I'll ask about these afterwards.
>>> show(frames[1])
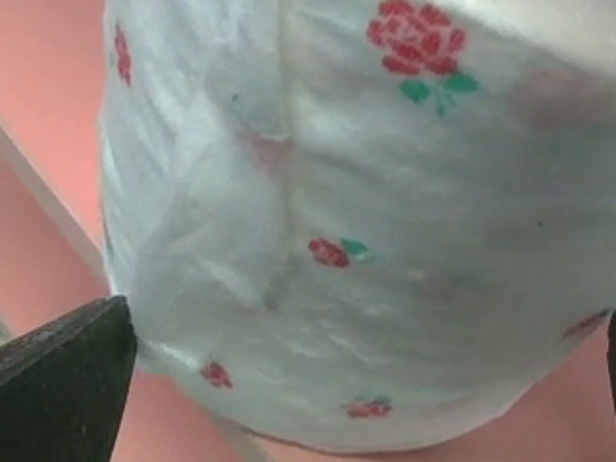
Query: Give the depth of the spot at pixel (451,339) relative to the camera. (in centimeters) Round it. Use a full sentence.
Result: Measured from the camera, the spot at pixel (451,339) is 12 cm away.
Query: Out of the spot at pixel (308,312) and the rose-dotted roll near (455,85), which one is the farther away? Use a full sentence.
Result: For the spot at pixel (308,312) versus the rose-dotted roll near (455,85), the deeper object is the spot at pixel (308,312).
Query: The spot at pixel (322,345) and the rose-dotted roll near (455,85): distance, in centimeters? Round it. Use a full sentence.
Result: Taking depth into account, the spot at pixel (322,345) and the rose-dotted roll near (455,85) are 6 cm apart.
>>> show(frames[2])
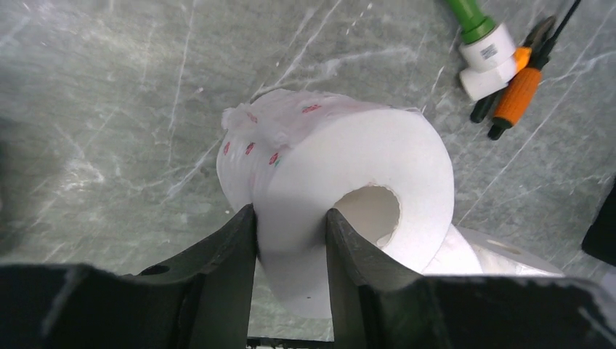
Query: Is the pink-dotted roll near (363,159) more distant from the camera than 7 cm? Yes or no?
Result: Yes
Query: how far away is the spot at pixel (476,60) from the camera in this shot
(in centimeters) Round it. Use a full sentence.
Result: Along the camera's viewing axis, the spot at pixel (476,60) is 28 cm out.
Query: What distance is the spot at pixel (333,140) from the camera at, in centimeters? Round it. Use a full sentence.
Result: The distance between the camera and the spot at pixel (333,140) comes out to 13 cm.
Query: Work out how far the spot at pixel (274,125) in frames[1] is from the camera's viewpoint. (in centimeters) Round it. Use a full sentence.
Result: The spot at pixel (274,125) in frames[1] appears at a camera distance of 9 cm.
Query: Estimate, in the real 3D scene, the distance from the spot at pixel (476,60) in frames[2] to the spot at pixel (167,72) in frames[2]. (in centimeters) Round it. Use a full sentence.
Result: From the spot at pixel (476,60) in frames[2] to the spot at pixel (167,72) in frames[2] it is 26 cm.
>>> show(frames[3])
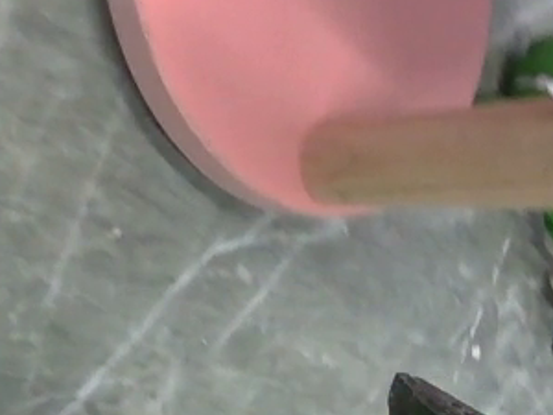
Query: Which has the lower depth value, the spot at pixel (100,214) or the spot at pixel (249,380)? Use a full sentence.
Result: Between the spot at pixel (100,214) and the spot at pixel (249,380), the one more in the foreground is the spot at pixel (100,214).
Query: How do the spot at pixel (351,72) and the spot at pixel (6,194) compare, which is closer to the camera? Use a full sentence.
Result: Of the spot at pixel (351,72) and the spot at pixel (6,194), nearest the camera position is the spot at pixel (6,194).
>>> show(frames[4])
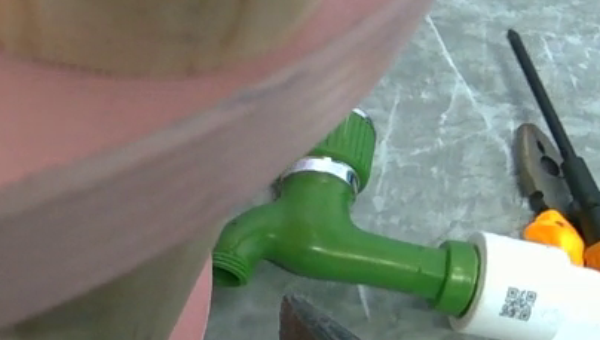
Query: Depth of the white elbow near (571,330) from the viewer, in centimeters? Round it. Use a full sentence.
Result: Relative to the camera, the white elbow near (571,330) sits at a depth of 24 cm.
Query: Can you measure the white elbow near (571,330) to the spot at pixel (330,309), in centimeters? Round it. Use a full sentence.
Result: In the real scene, the white elbow near (571,330) and the spot at pixel (330,309) are separated by 8 cm, point to point.
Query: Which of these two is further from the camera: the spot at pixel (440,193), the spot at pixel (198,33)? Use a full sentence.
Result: From the camera's viewpoint, the farther of the spot at pixel (440,193) and the spot at pixel (198,33) is the spot at pixel (440,193).
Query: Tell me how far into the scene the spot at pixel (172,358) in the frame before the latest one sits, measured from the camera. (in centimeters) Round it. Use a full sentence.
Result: The spot at pixel (172,358) in the frame before the latest one lies at roughly 29 cm from the camera.
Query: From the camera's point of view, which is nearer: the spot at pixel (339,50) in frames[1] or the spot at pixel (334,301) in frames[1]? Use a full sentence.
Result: Between the spot at pixel (334,301) in frames[1] and the spot at pixel (339,50) in frames[1], the nearer to the camera turns out to be the spot at pixel (339,50) in frames[1].
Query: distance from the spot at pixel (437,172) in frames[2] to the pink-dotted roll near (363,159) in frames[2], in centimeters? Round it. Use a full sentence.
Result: The vector from the spot at pixel (437,172) in frames[2] to the pink-dotted roll near (363,159) in frames[2] has a length of 4 cm.
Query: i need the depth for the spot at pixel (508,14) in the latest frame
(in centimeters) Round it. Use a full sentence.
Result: Looking through the camera, the spot at pixel (508,14) in the latest frame is about 40 cm away.
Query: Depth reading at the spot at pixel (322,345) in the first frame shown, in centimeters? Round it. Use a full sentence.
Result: The estimated depth of the spot at pixel (322,345) in the first frame shown from the camera is 12 cm.
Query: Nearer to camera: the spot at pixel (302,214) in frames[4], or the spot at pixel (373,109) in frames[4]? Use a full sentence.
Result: When the spot at pixel (302,214) in frames[4] and the spot at pixel (373,109) in frames[4] are compared by distance to the camera, the closer is the spot at pixel (302,214) in frames[4].
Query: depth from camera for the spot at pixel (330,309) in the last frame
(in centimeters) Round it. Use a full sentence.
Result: Relative to the camera, the spot at pixel (330,309) in the last frame sits at a depth of 25 cm.
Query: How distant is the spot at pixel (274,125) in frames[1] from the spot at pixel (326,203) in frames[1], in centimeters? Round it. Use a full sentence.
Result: The distance separating the spot at pixel (326,203) in frames[1] and the spot at pixel (274,125) in frames[1] is roughly 1 cm.
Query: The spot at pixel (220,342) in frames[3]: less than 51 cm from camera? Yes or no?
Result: Yes
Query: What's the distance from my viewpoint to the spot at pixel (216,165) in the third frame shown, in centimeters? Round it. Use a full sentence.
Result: The camera is separated from the spot at pixel (216,165) in the third frame shown by 27 cm.
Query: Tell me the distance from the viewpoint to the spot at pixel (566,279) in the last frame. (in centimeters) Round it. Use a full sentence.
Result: In camera coordinates, the spot at pixel (566,279) in the last frame has a depth of 24 cm.
